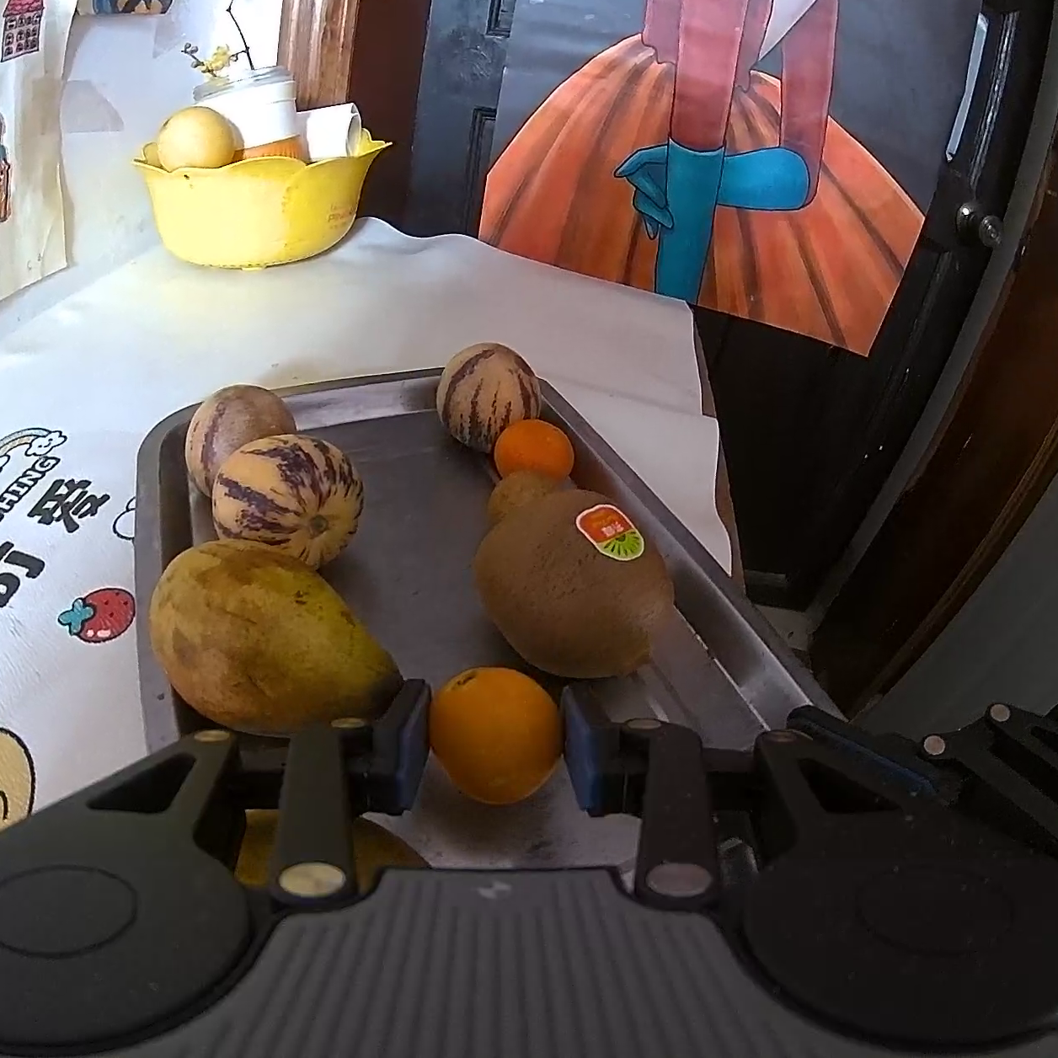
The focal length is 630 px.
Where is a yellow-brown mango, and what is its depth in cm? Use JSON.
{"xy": [253, 637], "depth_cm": 14.6}
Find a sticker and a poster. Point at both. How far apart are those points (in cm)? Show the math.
Sticker: pixel (611, 531), depth ≈ 18.5 cm
Poster: pixel (709, 173), depth ≈ 65.5 cm
Offset across the image ≈ 52.7 cm
Depth offset = 65.5 - 18.5 = 47.0 cm
Distance = √(offset across the image² + depth offset²) = √(52.7² + 47.0²) = 70.6 cm
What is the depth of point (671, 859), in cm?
6.3
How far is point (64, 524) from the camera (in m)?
0.22
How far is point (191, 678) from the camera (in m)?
0.15
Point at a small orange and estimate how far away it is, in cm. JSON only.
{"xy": [534, 451], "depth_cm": 25.8}
